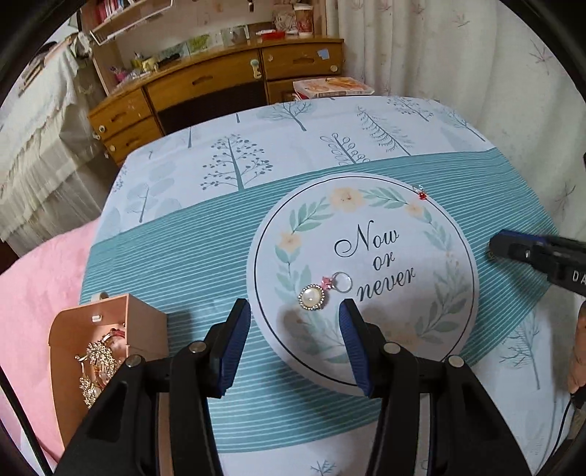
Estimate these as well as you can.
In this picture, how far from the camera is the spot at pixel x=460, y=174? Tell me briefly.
It's roughly 220 millimeters from the lens.
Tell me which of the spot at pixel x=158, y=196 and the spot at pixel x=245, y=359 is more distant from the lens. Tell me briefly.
That's the spot at pixel x=158, y=196.
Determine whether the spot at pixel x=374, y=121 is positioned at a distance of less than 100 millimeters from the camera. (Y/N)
N.
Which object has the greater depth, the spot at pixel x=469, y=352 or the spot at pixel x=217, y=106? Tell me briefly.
The spot at pixel x=217, y=106 is further.
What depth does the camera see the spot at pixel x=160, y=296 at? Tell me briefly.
Approximately 171 millimeters.
